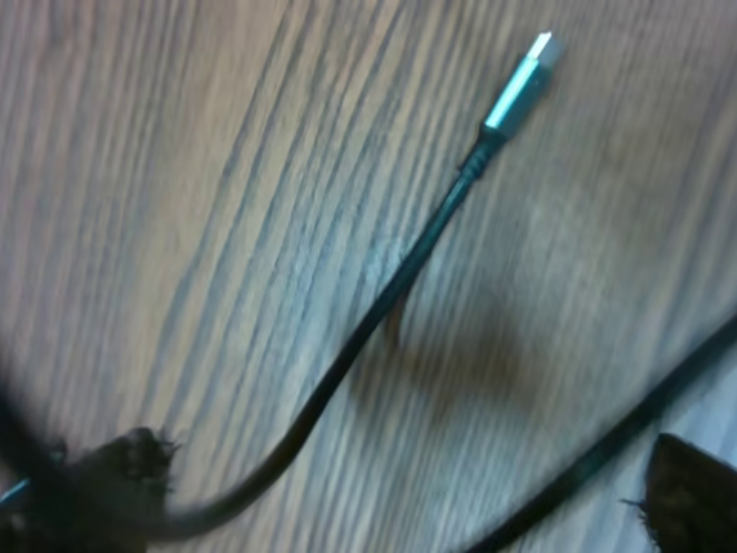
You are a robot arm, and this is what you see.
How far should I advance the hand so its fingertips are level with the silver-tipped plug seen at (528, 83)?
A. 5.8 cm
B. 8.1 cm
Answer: B. 8.1 cm
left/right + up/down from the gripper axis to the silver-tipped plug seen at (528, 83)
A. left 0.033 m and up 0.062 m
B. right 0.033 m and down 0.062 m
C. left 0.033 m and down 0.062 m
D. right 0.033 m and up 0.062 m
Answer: D. right 0.033 m and up 0.062 m
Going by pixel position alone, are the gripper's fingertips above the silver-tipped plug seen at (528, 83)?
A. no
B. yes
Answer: A. no
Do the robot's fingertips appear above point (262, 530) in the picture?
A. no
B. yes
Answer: B. yes
